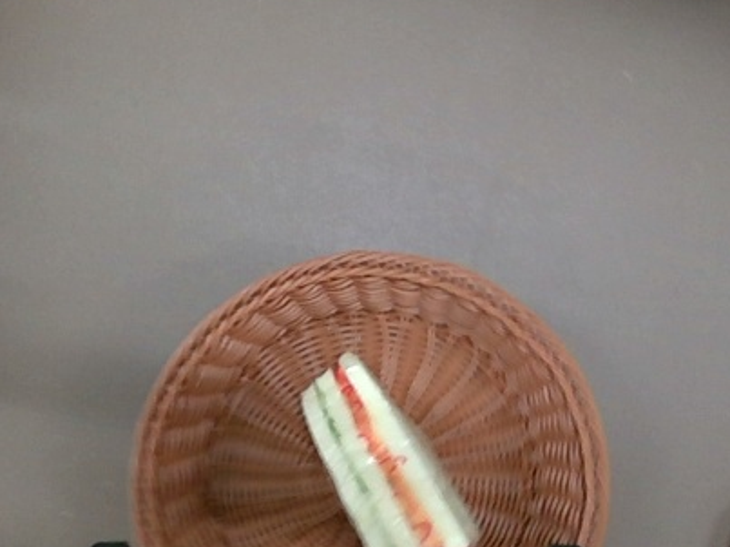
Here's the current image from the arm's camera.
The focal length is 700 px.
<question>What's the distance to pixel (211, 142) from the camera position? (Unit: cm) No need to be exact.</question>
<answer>48</answer>
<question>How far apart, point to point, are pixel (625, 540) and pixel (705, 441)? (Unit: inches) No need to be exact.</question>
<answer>4</answer>
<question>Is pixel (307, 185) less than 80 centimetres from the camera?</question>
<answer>Yep</answer>
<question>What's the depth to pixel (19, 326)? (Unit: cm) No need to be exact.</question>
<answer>48</answer>
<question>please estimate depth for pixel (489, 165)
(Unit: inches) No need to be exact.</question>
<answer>19</answer>
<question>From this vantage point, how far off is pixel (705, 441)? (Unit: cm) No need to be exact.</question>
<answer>48</answer>
